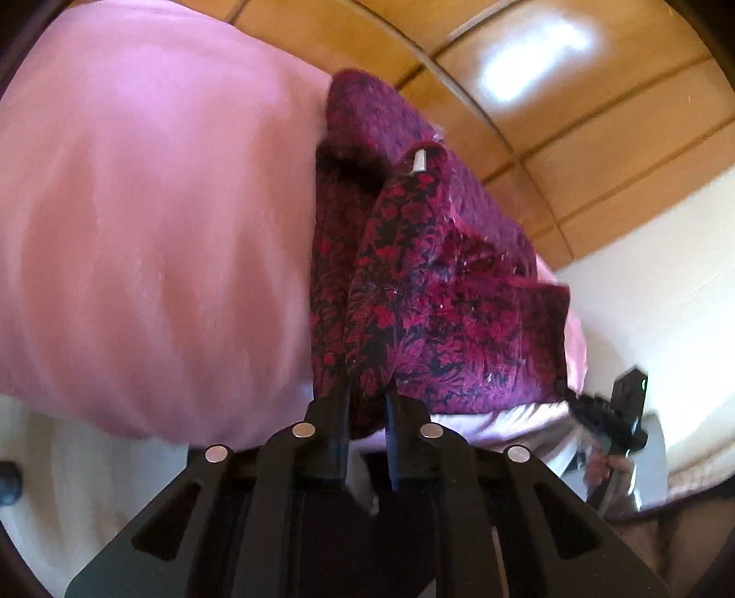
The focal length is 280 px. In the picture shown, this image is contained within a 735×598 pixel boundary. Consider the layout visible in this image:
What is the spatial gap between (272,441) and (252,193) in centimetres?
14.5

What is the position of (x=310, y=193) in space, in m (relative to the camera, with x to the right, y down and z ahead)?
(-0.040, -0.082, 0.191)

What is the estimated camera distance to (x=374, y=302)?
117mm

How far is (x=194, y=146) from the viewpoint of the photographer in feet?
0.45

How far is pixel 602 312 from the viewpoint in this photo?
0.93m

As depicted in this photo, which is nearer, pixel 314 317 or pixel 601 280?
pixel 314 317

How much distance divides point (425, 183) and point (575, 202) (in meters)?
0.99

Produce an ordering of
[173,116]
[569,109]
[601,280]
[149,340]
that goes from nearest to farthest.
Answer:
[149,340], [173,116], [569,109], [601,280]

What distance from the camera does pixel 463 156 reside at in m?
0.66

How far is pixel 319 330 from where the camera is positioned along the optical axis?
0.453ft

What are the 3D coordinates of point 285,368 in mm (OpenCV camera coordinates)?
(-41, 31, 135)

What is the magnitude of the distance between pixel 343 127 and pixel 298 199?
84 mm

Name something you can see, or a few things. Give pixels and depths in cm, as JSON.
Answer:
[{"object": "patterned garment", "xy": [413, 285], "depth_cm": 12.2}, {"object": "small white tag", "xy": [419, 162], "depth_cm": 13.3}, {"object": "pink sheet", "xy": [151, 221], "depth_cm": 10.5}]

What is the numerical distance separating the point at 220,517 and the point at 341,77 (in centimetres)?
34.6

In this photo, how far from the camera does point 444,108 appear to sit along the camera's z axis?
530 millimetres

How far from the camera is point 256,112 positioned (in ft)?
0.63

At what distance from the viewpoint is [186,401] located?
0.331 feet

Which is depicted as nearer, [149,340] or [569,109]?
[149,340]
